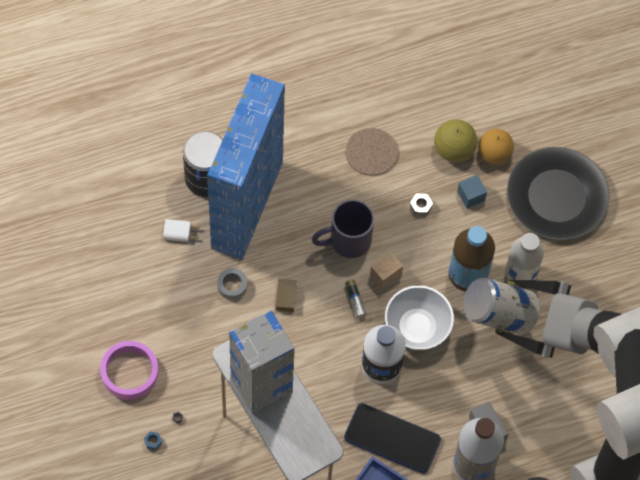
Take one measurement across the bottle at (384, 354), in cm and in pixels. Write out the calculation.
Real size ≈ 6.4 cm
Opposite edges: (363, 351), (403, 357)
Size in pixels = √((403 − 363)² + (357 − 351)²) = 40 px
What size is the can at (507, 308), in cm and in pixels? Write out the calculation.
Real size ≈ 12.5 cm
Opposite edges: (465, 296), (538, 317)
Size in pixels = √((538 − 465)² + (317 − 296)²) = 76 px
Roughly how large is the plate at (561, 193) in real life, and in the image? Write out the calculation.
Real size ≈ 17.3 cm
Opposite edges: (507, 193), (608, 193)
Size in pixels = 608 − 507 = 101 px
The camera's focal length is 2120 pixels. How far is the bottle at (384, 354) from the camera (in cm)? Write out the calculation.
Depth = focal length × real size ÷ size in pixels = 2120 × 6.4 ÷ 40 = 339.2 cm
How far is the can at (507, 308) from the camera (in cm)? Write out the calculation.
Depth = focal length × real size ÷ size in pixels = 2120 × 12.5 ÷ 76 = 348.7 cm
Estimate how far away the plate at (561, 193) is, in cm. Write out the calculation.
Depth = focal length × real size ÷ size in pixels = 2120 × 17.3 ÷ 101 = 363.1 cm
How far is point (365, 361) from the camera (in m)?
3.435
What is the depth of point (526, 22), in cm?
376.8
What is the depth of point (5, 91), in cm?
368.3
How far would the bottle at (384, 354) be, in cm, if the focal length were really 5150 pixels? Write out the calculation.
Depth = focal length × real size ÷ size in pixels = 5150 × 6.4 ÷ 40 = 824.0 cm
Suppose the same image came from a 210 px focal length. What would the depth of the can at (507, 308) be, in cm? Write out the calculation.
Depth = focal length × real size ÷ size in pixels = 210 × 12.5 ÷ 76 = 34.5 cm
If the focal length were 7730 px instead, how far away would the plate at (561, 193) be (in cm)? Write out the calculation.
Depth = focal length × real size ÷ size in pixels = 7730 × 17.3 ÷ 101 = 1324.0 cm
